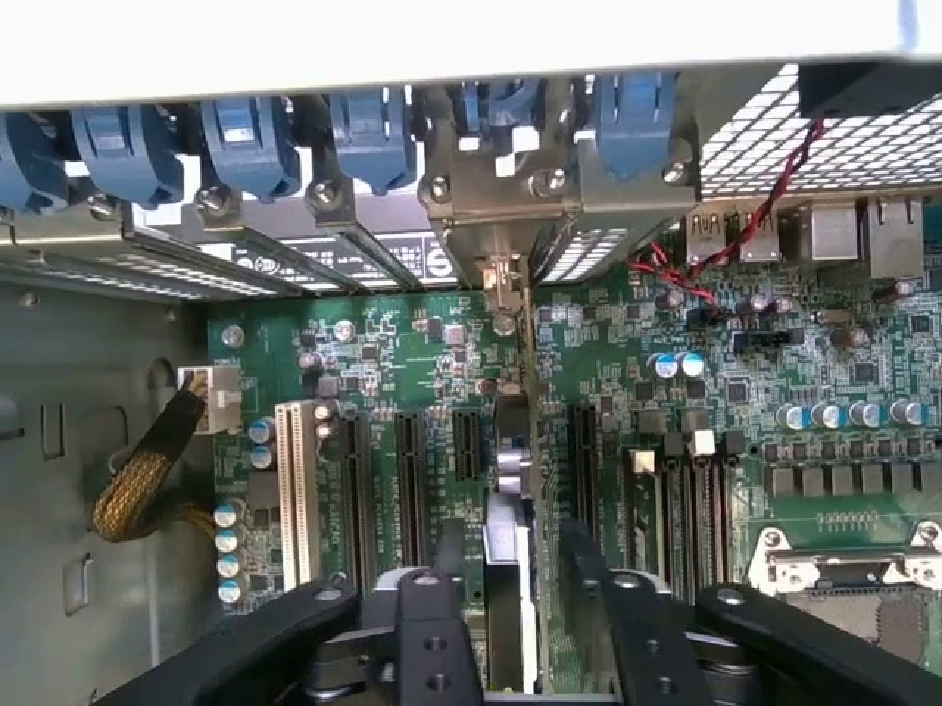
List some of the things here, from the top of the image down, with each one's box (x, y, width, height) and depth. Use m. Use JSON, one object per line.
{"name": "blue plastic latch", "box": [593, 72, 83, 109], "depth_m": 0.085}
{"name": "blue plastic latch", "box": [487, 79, 52, 75], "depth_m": 0.092}
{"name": "blue plastic latch", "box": [330, 88, 87, 108], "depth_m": 0.090}
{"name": "blue plastic latch", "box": [200, 97, 100, 105], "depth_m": 0.089}
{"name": "blue plastic latch", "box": [71, 106, 113, 103], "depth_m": 0.089}
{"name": "green computer motherboard", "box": [209, 238, 733, 455], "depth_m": 0.205}

